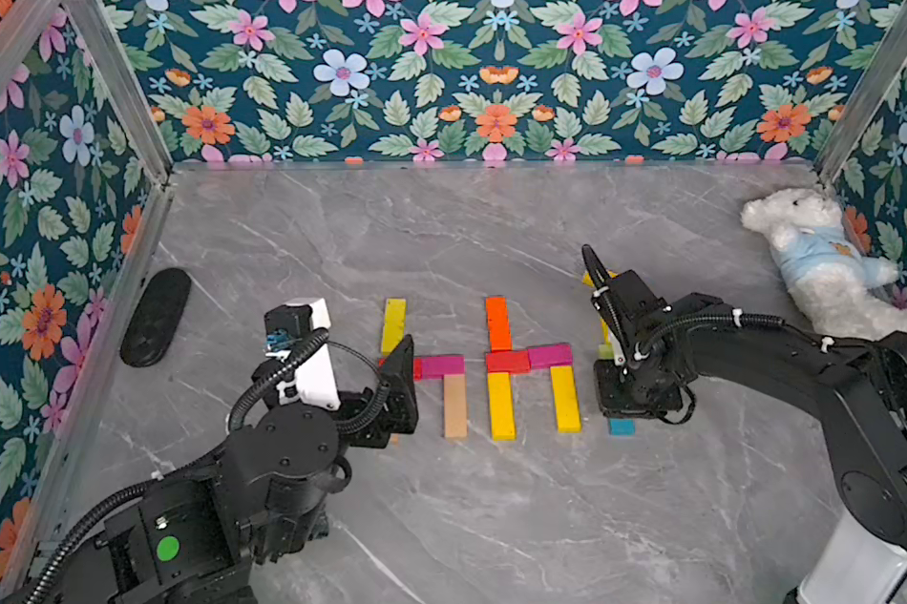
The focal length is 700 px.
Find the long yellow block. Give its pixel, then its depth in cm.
(395, 315), 102.5 cm
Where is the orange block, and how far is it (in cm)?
(498, 317), 102.6 cm
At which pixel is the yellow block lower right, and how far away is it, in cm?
(499, 386), 95.2 cm
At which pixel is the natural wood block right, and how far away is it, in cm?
(456, 386), 95.3 cm
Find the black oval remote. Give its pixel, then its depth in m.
(150, 332), 0.980 m
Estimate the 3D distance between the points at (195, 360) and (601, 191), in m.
0.700
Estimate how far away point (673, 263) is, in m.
1.102
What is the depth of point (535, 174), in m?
1.220
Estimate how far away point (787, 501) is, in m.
0.867
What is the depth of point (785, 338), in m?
0.589
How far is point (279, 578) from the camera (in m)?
0.813
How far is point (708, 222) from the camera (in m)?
1.152
